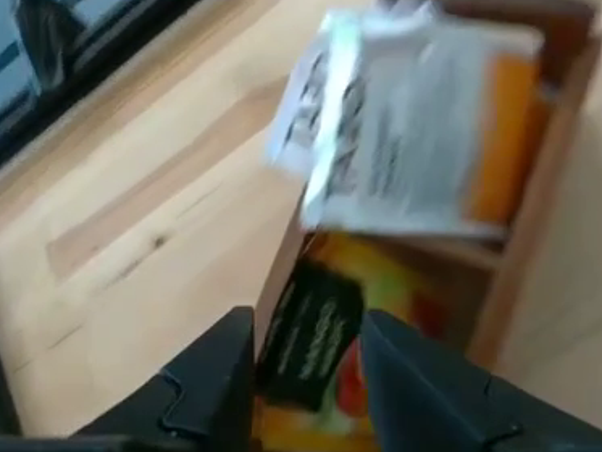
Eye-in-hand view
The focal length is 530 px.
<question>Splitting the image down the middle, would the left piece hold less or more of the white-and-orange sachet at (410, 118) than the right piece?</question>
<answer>less</answer>
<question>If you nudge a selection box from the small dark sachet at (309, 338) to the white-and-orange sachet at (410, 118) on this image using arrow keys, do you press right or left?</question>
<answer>right</answer>
